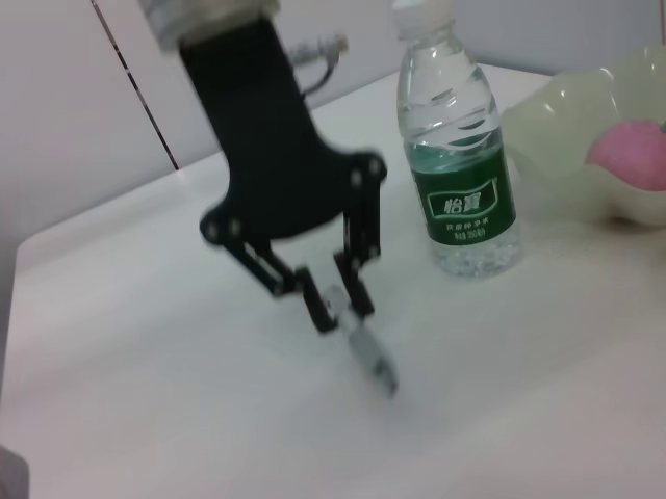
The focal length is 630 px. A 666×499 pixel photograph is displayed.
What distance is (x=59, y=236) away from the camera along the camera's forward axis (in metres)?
0.74

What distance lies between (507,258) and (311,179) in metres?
0.18

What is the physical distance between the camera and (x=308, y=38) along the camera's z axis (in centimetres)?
82.3

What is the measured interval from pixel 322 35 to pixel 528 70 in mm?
269

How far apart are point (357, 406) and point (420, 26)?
0.695 feet

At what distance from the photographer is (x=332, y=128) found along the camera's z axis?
77.0 cm

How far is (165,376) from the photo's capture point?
43.2 cm

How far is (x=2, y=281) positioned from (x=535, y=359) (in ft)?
2.23

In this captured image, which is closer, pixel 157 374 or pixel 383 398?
pixel 383 398

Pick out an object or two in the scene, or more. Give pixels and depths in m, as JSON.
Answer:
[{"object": "peach", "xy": [630, 155], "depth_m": 0.386}, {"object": "bottle", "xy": [455, 156], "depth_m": 0.369}, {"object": "fruit plate", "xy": [572, 125], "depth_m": 0.508}]

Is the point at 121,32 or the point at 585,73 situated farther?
the point at 121,32

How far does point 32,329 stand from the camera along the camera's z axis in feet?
1.82

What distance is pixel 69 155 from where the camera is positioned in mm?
764

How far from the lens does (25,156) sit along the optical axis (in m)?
0.74

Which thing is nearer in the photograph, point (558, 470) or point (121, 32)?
point (558, 470)

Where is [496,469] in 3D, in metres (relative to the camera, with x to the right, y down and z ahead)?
(0.071, 0.100, 0.289)

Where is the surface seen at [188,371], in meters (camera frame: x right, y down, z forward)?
(-0.102, 0.082, 0.429)

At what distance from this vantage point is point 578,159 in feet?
1.62
